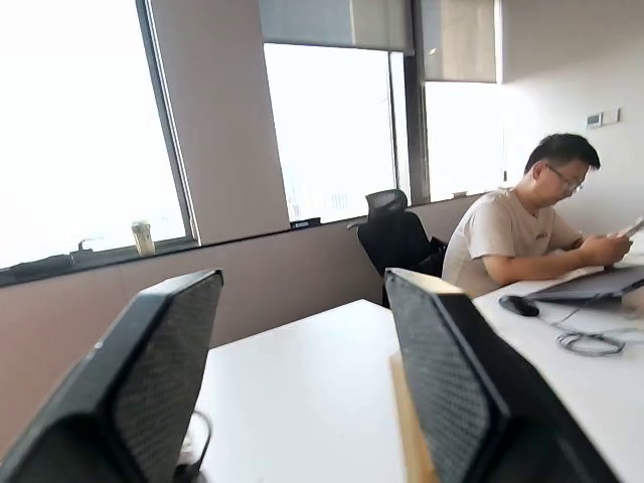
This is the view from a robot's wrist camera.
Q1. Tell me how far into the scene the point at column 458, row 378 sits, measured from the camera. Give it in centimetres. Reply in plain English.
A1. The distance from the camera to the point at column 458, row 378 is 6.2 centimetres.

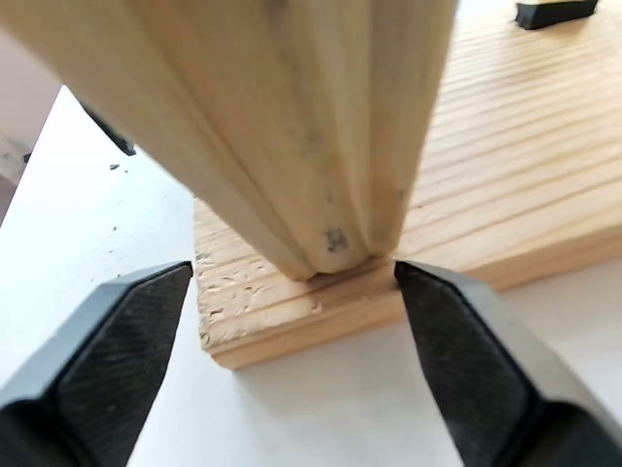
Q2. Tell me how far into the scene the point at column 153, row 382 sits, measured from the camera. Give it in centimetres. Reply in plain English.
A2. The distance from the camera to the point at column 153, row 382 is 7.3 centimetres.

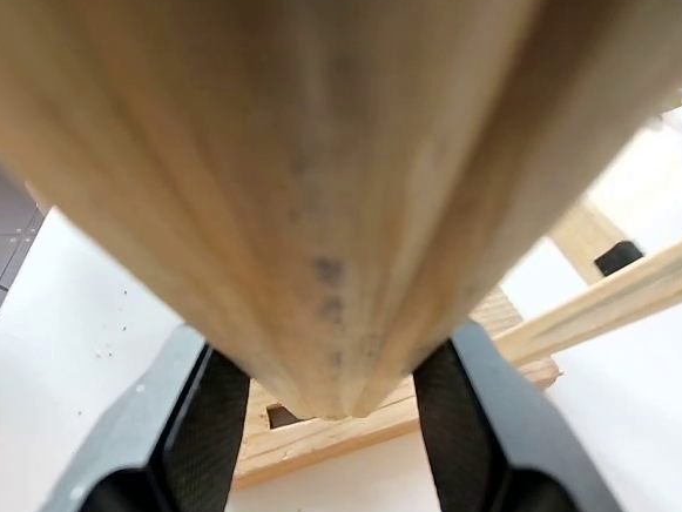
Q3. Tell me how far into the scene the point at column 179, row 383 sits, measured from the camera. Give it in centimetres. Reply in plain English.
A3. The distance from the camera to the point at column 179, row 383 is 6.3 centimetres.

